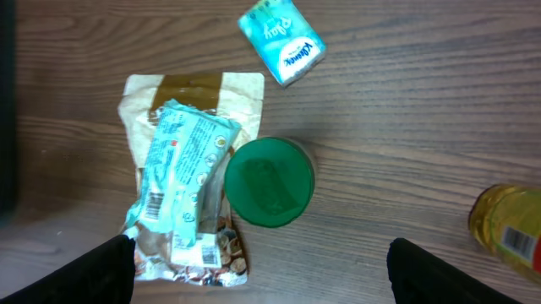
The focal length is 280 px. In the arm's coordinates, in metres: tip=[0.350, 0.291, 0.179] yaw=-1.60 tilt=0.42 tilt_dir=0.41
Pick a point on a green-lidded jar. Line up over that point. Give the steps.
Green-lidded jar: pixel (269, 186)
Where the gripper would land: (295, 193)
Gap right in the image ≈ -0.019 m
Gap up in the image ≈ 0.005 m
Image right, in the arm's axes = (cos(yaw), sin(yaw)) = (cos(-1.60), sin(-1.60)) = (-0.029, -1.000)
Image up, in the arm's axes = (-sin(yaw), cos(yaw)) = (1.000, -0.029)
Move = gap right × image right + gap up × image up = -0.019 × (-0.029, -1.000) + 0.005 × (1.000, -0.029) = (0.006, 0.019) m
Target = tip + move = (0.350, 0.291) + (0.006, 0.019) = (0.356, 0.310) m
Distance to move = √(0.006² + 0.019²) = 0.01992 m
Lined up before the move (within 0.02 m)? 0.01992 < 0.02, so yes
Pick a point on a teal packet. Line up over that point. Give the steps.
Teal packet: pixel (286, 41)
Where the gripper would land: (295, 193)
Gap right in the image ≈ -0.015 m
Gap up in the image ≈ 0.127 m
Image right, in the arm's axes = (cos(yaw), sin(yaw)) = (cos(-1.60), sin(-1.60)) = (-0.029, -1.000)
Image up, in the arm's axes = (-sin(yaw), cos(yaw)) = (1.000, -0.029)
Move = gap right × image right + gap up × image up = -0.015 × (-0.029, -1.000) + 0.127 × (1.000, -0.029) = (0.127, 0.011) m
Target = tip + move = (0.350, 0.291) + (0.127, 0.011) = (0.477, 0.302) m
Distance to move = √(0.127² + 0.011²) = 0.127 m
Lined up before the move (within 0.02 m)? 0.127 ≥ 0.02, so no
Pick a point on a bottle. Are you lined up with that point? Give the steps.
Bottle: pixel (505, 211)
Where the gripper would land: (295, 193)
Gap right in the image ≈ 0.156 m
Gap up in the image ≈ -0.014 m
Image right, in the arm's axes = (cos(yaw), sin(yaw)) = (cos(-1.60), sin(-1.60)) = (-0.029, -1.000)
Image up, in the arm's axes = (-sin(yaw), cos(yaw)) = (1.000, -0.029)
Move = gap right × image right + gap up × image up = 0.156 × (-0.029, -1.000) + (-0.014) × (1.000, -0.029) = (-0.019, -0.156) m
Target = tip + move = (0.350, 0.291) + (-0.019, -0.156) = (0.331, 0.135) m
Distance to move = √((-0.019)² + (-0.156)²) = 0.157 m
Lined up (within 0.02 m)? 0.157 ≥ 0.02, so no
